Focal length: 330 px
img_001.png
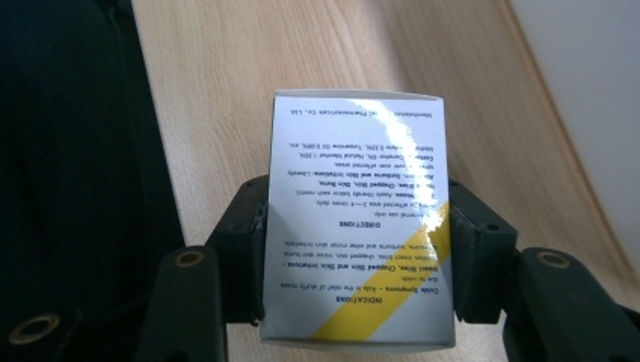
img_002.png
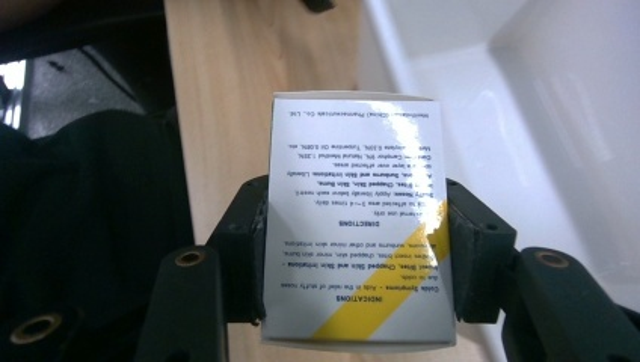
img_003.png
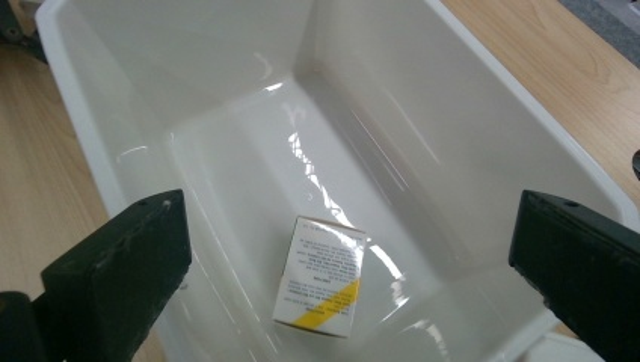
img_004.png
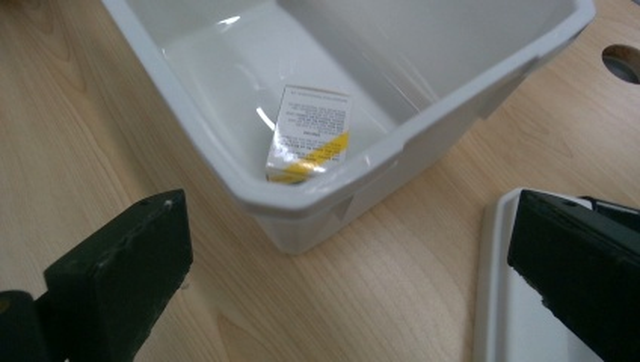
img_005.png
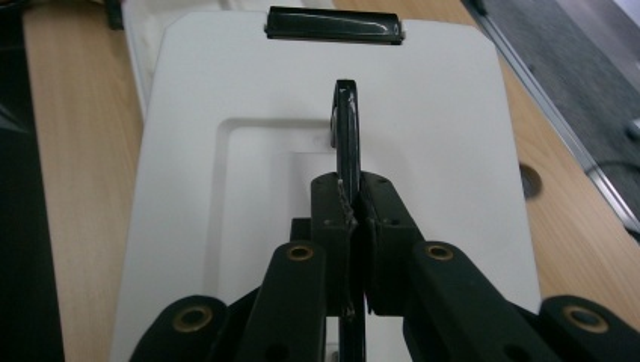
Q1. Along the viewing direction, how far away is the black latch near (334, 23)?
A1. 16.4 cm

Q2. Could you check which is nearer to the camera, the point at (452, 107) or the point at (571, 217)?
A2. the point at (452, 107)

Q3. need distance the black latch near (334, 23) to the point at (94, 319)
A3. 33.2 cm

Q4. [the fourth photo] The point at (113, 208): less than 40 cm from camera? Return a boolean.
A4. true

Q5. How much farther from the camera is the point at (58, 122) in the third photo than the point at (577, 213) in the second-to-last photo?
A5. 20.3 cm

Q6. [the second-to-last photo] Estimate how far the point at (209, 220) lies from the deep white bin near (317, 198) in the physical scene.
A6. 15.2 cm

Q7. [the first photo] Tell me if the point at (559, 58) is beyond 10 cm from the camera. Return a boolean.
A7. true

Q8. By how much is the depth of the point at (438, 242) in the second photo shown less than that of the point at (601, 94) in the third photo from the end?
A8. 24.0 cm

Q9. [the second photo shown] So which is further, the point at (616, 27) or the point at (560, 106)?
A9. the point at (560, 106)

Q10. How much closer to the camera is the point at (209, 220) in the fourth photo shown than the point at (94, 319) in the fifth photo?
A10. 7.8 cm

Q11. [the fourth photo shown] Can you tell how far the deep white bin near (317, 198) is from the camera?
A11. 9.7 cm

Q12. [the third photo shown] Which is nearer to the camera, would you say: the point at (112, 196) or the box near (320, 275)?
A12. the point at (112, 196)

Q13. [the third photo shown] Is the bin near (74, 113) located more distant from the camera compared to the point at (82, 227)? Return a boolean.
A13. false

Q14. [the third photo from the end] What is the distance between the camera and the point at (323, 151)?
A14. 27.7 cm

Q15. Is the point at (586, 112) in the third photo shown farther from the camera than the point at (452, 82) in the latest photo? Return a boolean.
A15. true

